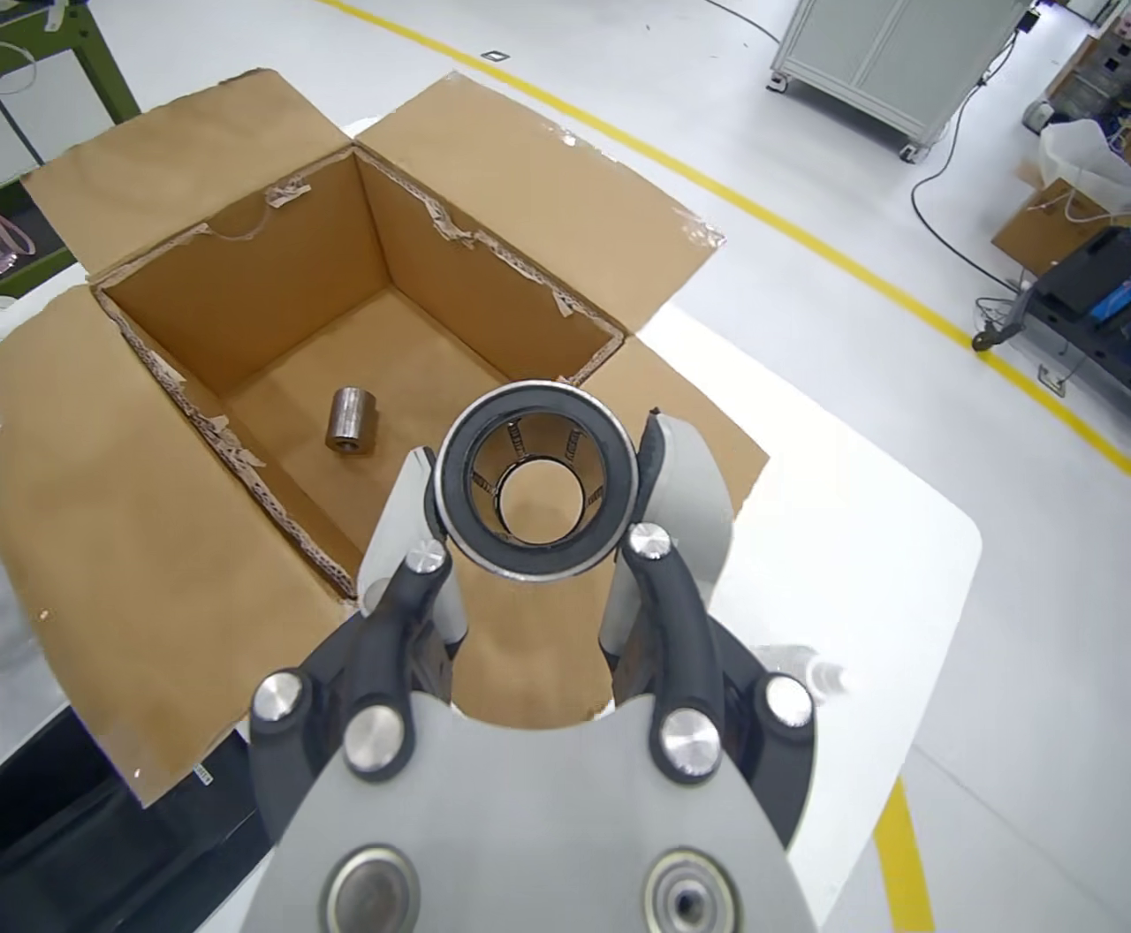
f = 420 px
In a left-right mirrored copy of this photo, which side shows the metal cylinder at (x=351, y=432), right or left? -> right
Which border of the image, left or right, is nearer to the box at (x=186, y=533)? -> left
